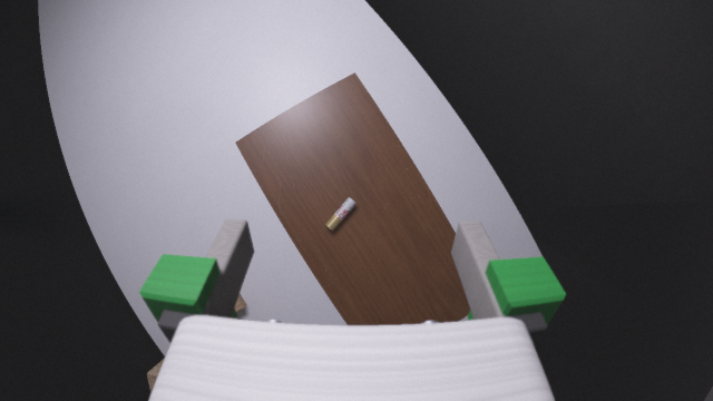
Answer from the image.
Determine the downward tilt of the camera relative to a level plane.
85°.

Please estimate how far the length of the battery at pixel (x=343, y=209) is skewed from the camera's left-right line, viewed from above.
49°.

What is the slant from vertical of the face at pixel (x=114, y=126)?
90°.

